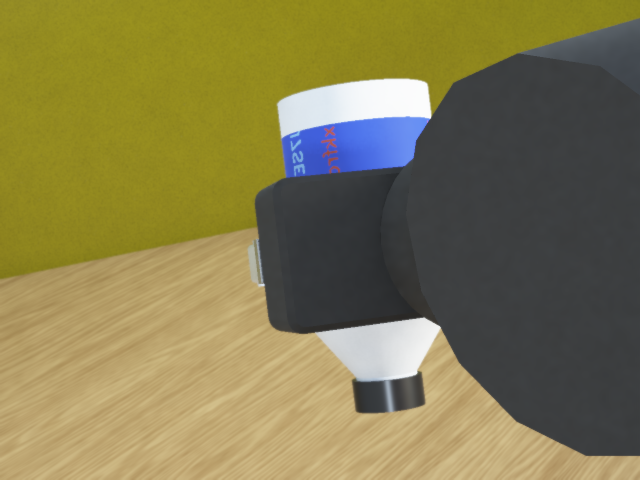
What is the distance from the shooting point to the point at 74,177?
2754 mm

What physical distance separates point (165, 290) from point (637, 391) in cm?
248.1

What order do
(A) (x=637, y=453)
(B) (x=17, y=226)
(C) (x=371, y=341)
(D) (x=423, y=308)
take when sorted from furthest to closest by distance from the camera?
(B) (x=17, y=226) > (C) (x=371, y=341) > (D) (x=423, y=308) > (A) (x=637, y=453)

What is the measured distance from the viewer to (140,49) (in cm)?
270.3

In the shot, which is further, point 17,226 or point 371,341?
point 17,226

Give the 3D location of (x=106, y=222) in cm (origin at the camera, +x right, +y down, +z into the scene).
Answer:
(-59.2, -4.9, 282.7)

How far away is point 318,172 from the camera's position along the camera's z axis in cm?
40.8

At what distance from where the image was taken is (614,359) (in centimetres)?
18.9

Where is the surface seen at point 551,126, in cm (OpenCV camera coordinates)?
(4.2, -2.1, 18.4)

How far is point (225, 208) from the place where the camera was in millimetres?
2939

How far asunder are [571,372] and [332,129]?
22.2 centimetres

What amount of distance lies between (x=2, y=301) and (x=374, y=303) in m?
2.469

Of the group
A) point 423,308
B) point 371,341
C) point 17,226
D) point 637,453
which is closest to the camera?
point 637,453

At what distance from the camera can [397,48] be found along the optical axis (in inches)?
116.70

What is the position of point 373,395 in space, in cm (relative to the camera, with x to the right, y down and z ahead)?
(2.2, 6.4, 41.9)

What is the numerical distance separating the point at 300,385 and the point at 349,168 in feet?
5.753

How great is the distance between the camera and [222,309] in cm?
249.3

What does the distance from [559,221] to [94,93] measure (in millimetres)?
2618

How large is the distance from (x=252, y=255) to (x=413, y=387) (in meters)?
0.092

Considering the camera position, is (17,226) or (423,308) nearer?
(423,308)

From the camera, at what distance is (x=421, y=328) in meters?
0.411

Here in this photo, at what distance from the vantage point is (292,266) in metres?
0.314

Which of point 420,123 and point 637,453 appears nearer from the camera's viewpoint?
point 637,453
